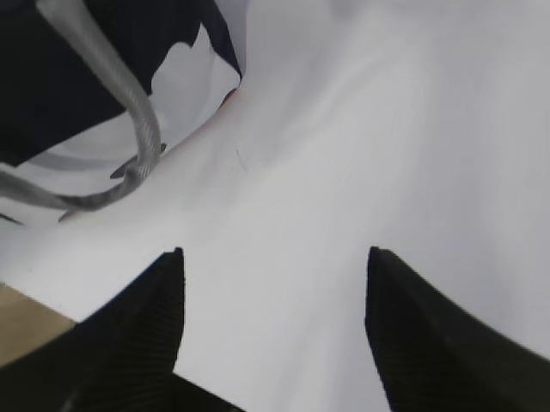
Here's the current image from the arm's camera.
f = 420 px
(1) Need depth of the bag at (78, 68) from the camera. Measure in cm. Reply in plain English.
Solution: Looks like 23.7 cm.
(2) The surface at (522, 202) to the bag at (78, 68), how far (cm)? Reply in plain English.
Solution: My estimate is 35.9 cm.
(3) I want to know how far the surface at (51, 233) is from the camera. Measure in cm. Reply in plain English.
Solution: I'd say 41.3 cm.
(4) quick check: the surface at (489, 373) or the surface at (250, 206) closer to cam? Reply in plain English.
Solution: That's the surface at (489, 373).
